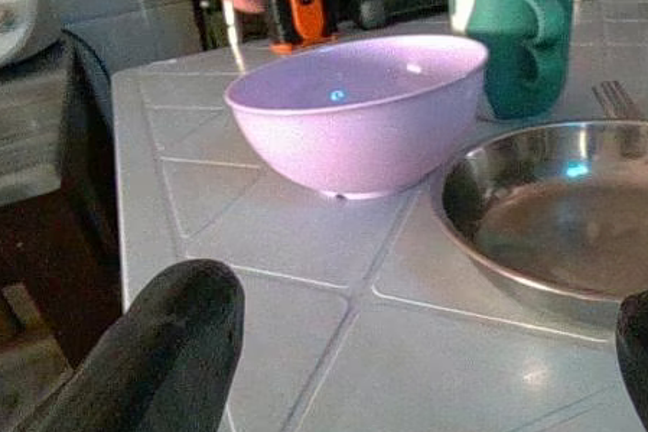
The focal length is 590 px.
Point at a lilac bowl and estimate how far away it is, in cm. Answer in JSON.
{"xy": [352, 120], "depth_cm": 26.6}
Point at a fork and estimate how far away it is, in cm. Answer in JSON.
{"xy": [616, 103], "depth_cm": 38.1}
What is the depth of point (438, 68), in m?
0.358
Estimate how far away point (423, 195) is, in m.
0.307
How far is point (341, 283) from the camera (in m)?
0.249
